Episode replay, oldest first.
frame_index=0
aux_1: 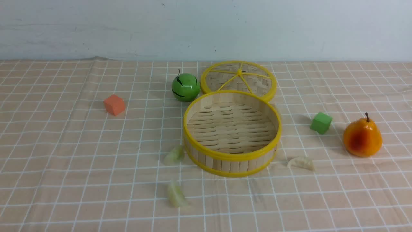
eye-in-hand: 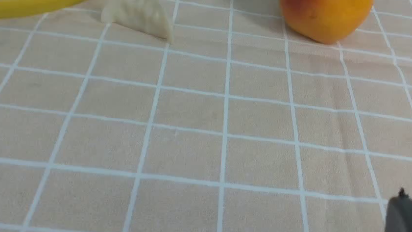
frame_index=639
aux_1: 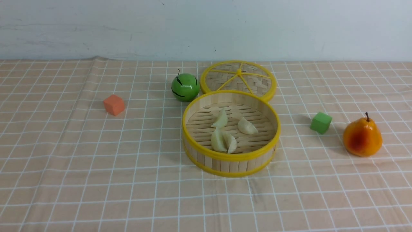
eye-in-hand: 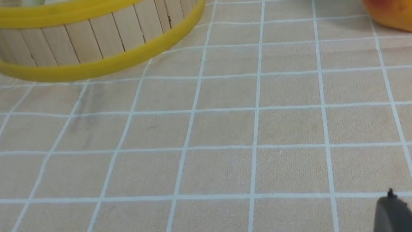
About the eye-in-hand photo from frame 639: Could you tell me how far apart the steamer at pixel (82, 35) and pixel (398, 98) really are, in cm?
They're about 24.8 cm apart.
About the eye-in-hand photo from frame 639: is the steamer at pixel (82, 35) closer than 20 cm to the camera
no
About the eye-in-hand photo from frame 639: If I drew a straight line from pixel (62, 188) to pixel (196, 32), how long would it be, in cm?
Somewhere around 19.1 cm.
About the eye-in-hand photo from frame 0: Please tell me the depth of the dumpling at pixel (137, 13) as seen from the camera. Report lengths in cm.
The depth is 37.8 cm.
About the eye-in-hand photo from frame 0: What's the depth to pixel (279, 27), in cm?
The camera is 39.3 cm from pixel (279, 27).
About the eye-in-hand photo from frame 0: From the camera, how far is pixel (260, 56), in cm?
Pixel (260, 56) sits about 35.7 cm away.
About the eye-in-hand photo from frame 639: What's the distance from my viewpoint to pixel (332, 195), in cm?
Its depth is about 26.1 cm.
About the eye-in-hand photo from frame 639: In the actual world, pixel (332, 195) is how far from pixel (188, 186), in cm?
The distance is about 9.1 cm.
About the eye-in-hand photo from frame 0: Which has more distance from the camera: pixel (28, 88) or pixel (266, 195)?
That's pixel (28, 88).
